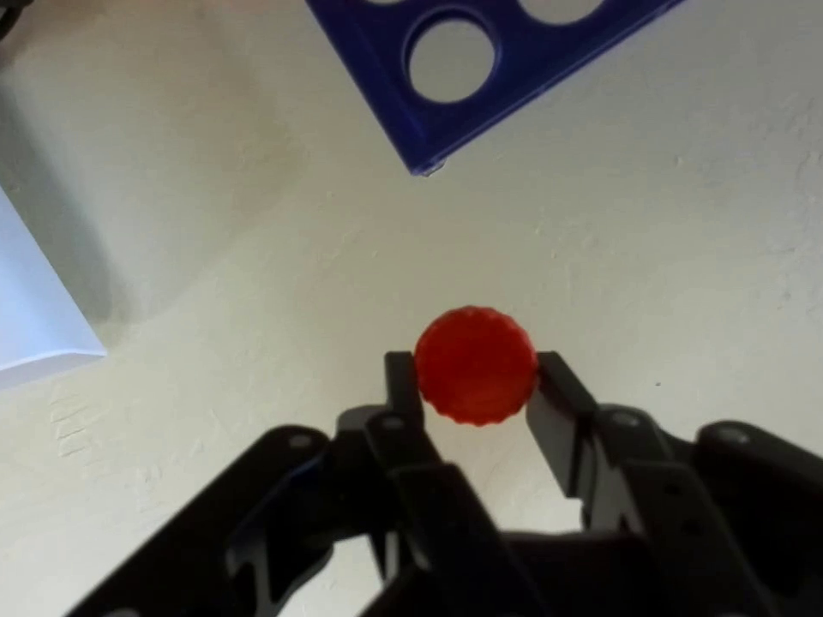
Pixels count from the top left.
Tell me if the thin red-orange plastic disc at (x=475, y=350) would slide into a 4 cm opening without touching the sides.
Yes
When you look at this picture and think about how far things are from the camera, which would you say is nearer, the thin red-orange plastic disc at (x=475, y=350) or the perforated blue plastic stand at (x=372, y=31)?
The thin red-orange plastic disc
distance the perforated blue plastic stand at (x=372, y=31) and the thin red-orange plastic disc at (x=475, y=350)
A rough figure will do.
9 cm
